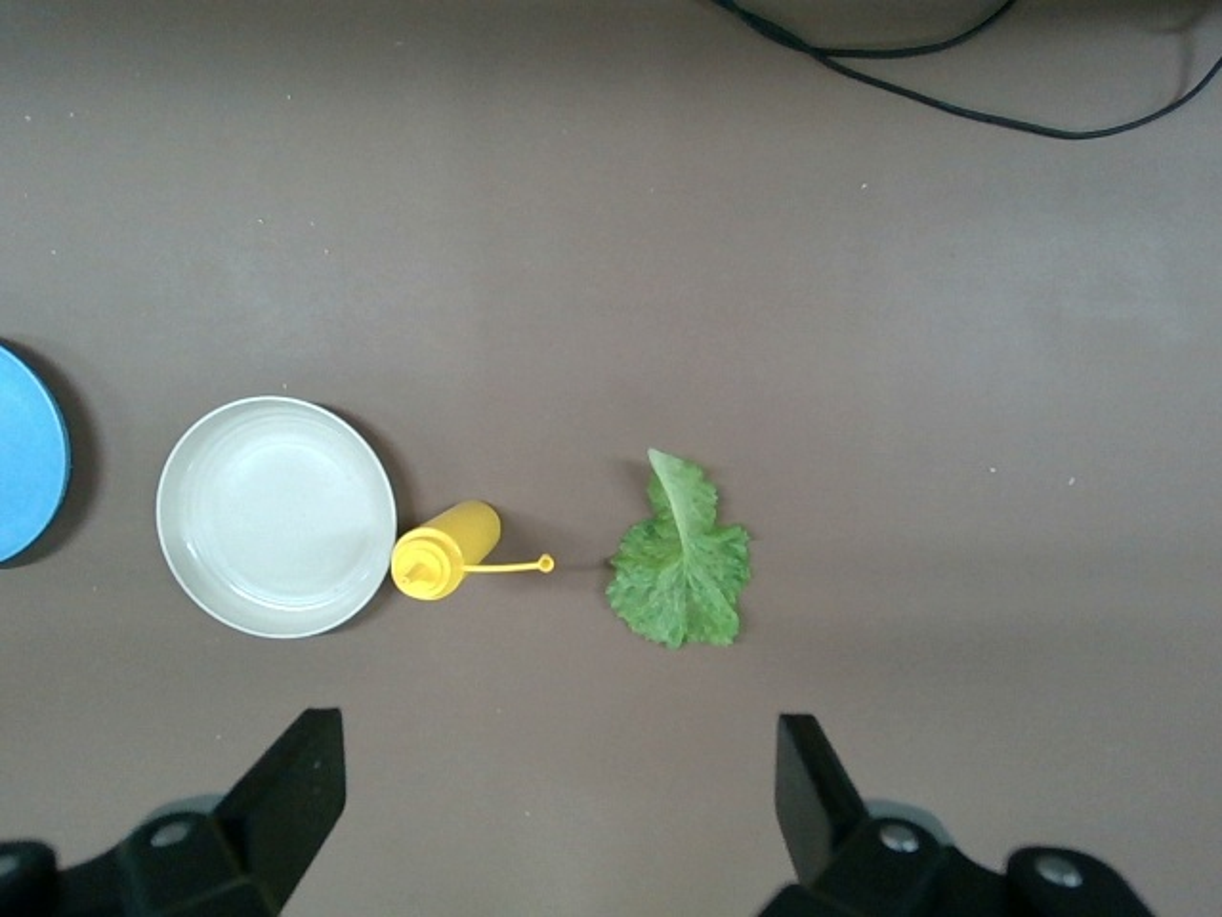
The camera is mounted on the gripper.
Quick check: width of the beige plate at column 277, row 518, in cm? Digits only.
19.8
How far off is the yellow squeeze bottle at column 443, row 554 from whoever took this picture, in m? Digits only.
0.465
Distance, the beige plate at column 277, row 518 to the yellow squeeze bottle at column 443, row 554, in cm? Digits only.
23.0
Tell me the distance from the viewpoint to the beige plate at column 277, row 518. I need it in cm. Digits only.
61.4
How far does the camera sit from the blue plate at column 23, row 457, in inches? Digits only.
23.9
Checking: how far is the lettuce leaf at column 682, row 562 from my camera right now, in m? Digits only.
0.593
